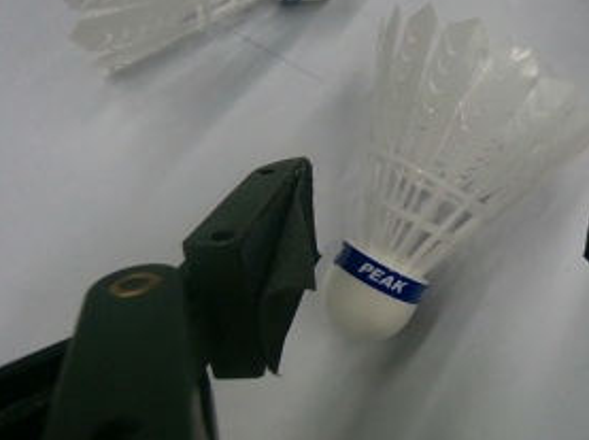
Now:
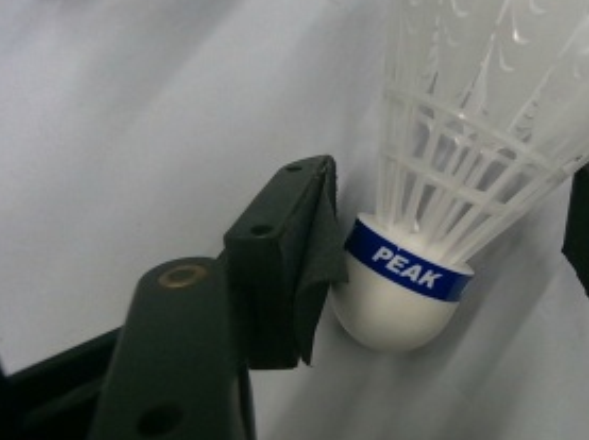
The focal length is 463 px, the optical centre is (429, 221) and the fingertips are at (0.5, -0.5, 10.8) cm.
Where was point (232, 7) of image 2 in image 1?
[244, 88]
